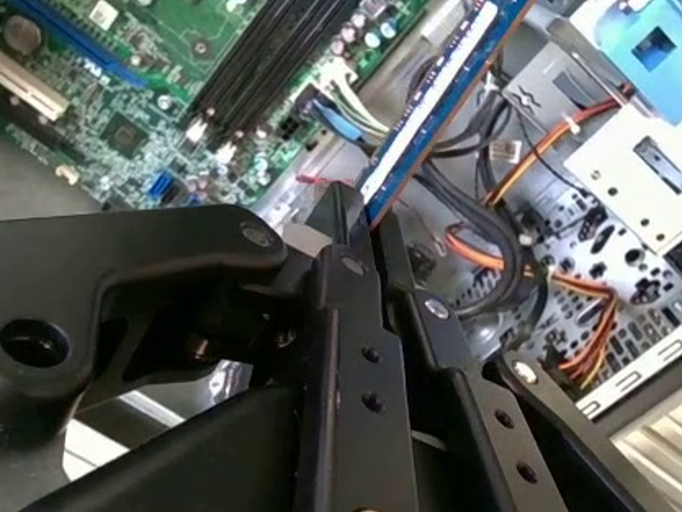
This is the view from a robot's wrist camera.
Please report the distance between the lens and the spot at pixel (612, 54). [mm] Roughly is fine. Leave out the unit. 214
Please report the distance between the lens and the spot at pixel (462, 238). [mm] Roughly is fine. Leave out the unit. 420
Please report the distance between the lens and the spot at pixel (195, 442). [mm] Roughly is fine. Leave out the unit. 72
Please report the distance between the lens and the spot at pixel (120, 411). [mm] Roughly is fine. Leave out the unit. 285
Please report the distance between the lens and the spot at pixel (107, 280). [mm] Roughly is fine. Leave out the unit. 83
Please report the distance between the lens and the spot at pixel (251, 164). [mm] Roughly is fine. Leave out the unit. 392
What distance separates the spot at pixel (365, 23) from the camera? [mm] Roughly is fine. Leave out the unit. 351
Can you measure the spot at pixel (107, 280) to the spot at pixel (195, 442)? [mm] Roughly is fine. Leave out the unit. 25
